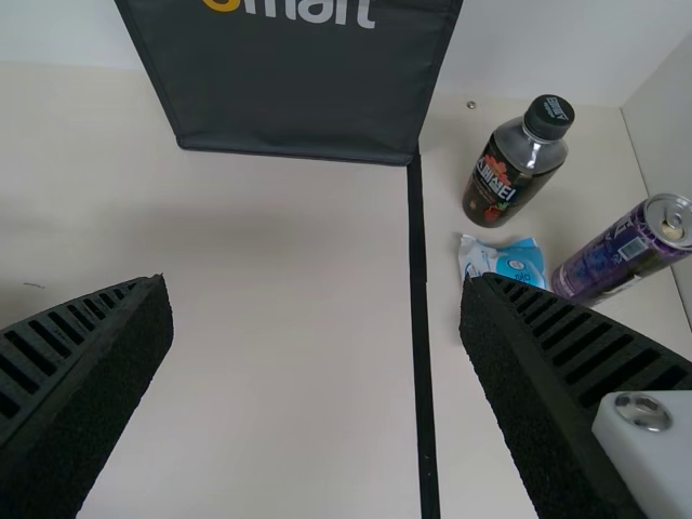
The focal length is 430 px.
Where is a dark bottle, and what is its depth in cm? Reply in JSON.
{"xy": [508, 173], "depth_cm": 41.8}
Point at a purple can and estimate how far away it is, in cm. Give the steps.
Pixel: (616, 257)
Opposite edges: (611, 225), (639, 279)
Apparent size = sqrt((639 - 611)**2 + (279 - 225)**2) = 61 px
Actual size ~ 5.6 cm
Distance from the camera = focal length * actual size / apparent size = 430 * 5.6 / 61 = 39.5 cm
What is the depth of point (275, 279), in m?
0.458
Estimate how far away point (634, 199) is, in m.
0.545
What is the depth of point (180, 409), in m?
0.397
